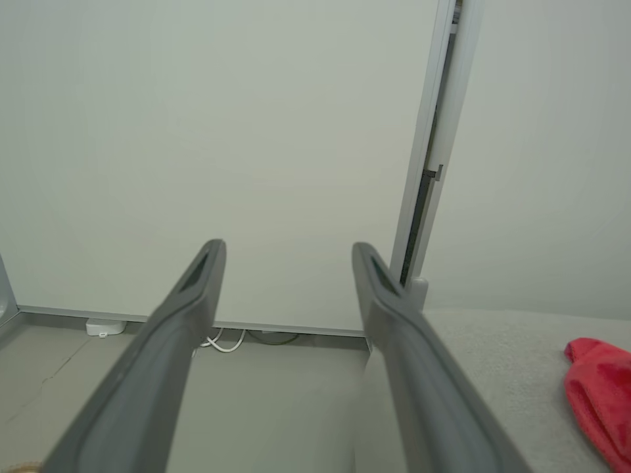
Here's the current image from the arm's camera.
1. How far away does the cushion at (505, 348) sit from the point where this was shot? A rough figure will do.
38 cm
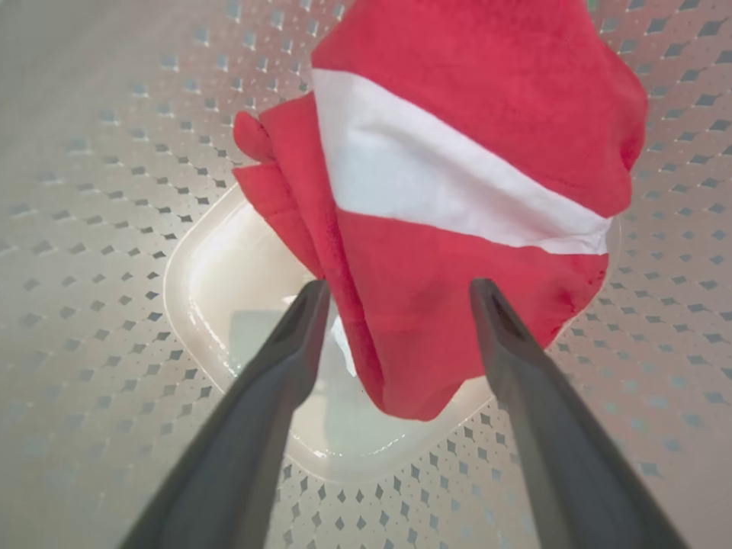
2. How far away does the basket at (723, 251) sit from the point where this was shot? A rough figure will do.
15 cm
